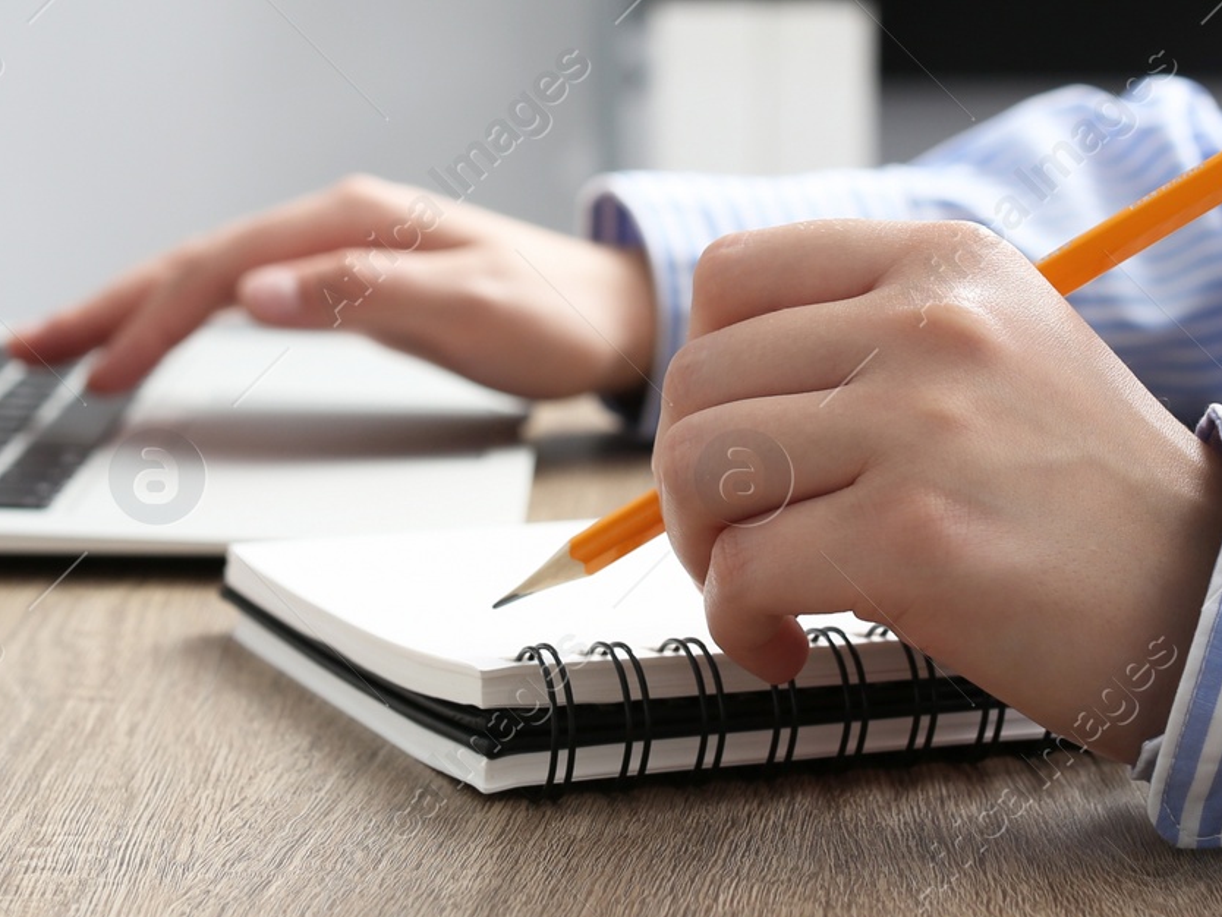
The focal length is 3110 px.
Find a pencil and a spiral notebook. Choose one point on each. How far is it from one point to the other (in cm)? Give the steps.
Pencil: at (1114, 242), depth ≈ 49.7 cm
Spiral notebook: at (576, 664), depth ≈ 48.2 cm
Offset across the image ≈ 10.8 cm
Depth offset = 49.7 - 48.2 = 1.5 cm
Straight-line distance = sqrt(offset across the image^2 + depth offset^2) = sqrt(10.8^2 + 1.5^2) = 10.9 cm
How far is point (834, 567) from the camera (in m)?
0.470
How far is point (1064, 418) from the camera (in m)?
0.478
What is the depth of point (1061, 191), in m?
0.734
